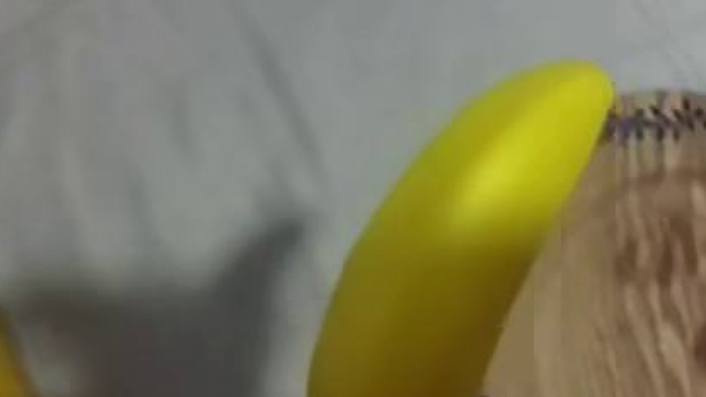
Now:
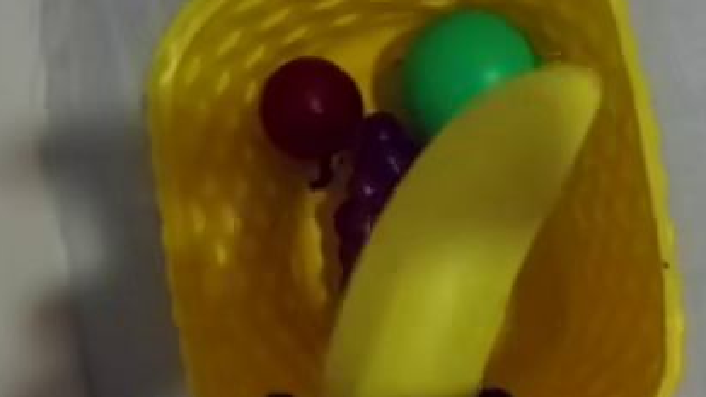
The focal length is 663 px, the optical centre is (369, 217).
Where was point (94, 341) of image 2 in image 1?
out of view
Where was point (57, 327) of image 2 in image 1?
out of view
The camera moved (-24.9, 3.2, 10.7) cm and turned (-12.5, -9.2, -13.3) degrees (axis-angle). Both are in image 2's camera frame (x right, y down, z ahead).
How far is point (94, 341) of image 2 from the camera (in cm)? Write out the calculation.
Same point in image 1: out of view, so can't triangulate
Estimated depth ≈ 37.9 cm
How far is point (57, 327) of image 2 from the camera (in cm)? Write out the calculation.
Same point in image 1: out of view, so can't triangulate
Estimated depth ≈ 35.7 cm
